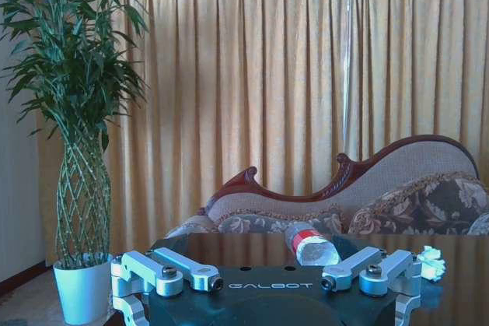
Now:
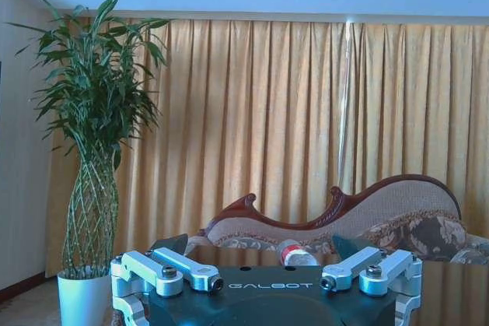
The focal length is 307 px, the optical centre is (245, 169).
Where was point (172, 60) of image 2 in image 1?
[155, 26]
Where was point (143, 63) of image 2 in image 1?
[124, 31]
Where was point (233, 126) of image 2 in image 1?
[228, 95]
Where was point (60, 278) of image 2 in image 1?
[56, 269]
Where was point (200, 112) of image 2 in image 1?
[192, 82]
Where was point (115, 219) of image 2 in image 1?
[108, 203]
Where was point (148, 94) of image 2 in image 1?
[132, 65]
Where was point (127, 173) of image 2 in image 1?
[119, 153]
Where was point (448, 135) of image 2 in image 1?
[460, 90]
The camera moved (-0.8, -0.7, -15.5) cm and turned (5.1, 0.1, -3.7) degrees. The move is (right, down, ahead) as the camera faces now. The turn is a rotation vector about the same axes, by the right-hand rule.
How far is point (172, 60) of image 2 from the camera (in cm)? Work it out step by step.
Same point in image 1: (155, 26)
Lens distortion: small
Corrected for the turn = (155, 26) rotated by (-5.1, -0.1, 3.7) degrees = (166, 53)
Parallax in y = 53 - 60 = -7 px, too small to triangulate
Depth ≈ 264.7 cm
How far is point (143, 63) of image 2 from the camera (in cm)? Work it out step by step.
Same point in image 1: (124, 31)
Lens distortion: small
Corrected for the turn = (124, 31) rotated by (-5.1, -0.1, 3.7) degrees = (136, 55)
Parallax in y = 55 - 63 = -8 px, too small to triangulate
Depth ≈ 263.4 cm
